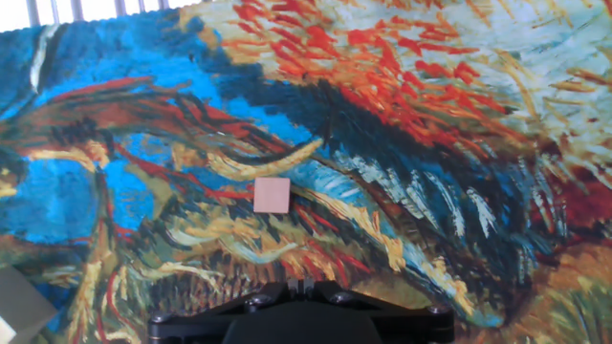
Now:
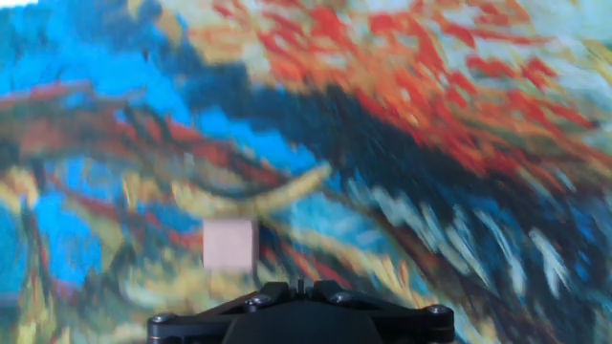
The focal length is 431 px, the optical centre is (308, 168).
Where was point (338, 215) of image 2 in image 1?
[328, 176]
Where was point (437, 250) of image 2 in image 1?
[400, 201]
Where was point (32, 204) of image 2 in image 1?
[103, 168]
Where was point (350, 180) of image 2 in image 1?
[336, 150]
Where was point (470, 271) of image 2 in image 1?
[425, 219]
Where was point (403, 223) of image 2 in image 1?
[375, 183]
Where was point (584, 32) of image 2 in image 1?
[499, 46]
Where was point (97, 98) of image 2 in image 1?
[155, 89]
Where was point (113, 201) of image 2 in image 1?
[164, 165]
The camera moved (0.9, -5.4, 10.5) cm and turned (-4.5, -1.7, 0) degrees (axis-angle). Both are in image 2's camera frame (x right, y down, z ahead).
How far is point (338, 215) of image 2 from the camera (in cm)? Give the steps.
Match in image 1: (328, 176)
Lens distortion: small
Without the rotation = (328, 176) rotated by (4.5, 1.7, 0) degrees = (341, 142)
Shift in y = 142 - 215 = -73 px
Pixels from centre = 142 - 168 = -26 px
Depth = (focal length × move down - pixels from centre × move ahead) / shift = (431 × (-5.4) - (-26) × 10.5) / (-73) = (-2327.4 - (-273)) / (-73) = -2054.4 / (-73) = 28.1 cm
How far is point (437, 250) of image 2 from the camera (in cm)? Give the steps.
Match in image 1: (400, 201)
Lens distortion: small
Without the rotation = (400, 201) rotated by (4.5, 1.7, 0) degrees = (413, 167)
Shift in y = 167 - 250 = -83 px
Pixels from centre = 167 - 168 = -1 px
Depth = (focal length × move down - pixels from centre × move ahead) / shift = (431 × (-5.4) - (-1) × 10.5) / (-83) = (-2327.4 - (-10.5)) / (-83) = -2316.9 / (-83) = 27.9 cm
